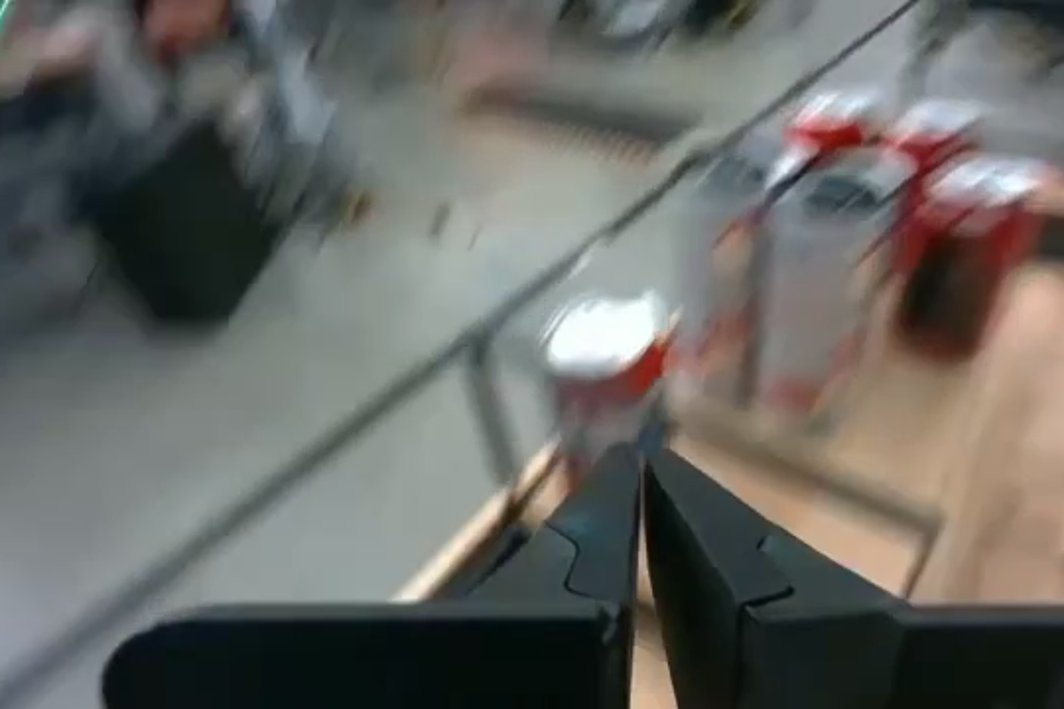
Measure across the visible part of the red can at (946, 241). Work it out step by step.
Real size ≈ 6.2 cm
Edge pixels: (911, 223), (1007, 273)
Size in pixels = √((1007 − 911)² + (273 − 223)²) = 108 px
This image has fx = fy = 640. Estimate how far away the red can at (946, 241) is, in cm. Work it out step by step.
Depth = focal length × real size ÷ size in pixels = 640 × 6.2 ÷ 108 = 36.7 cm
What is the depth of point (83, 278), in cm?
247.5
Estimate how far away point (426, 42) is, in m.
4.06
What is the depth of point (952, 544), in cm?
37.8
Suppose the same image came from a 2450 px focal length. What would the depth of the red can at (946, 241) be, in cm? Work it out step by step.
Depth = focal length × real size ÷ size in pixels = 2450 × 6.2 ÷ 108 = 140.6 cm
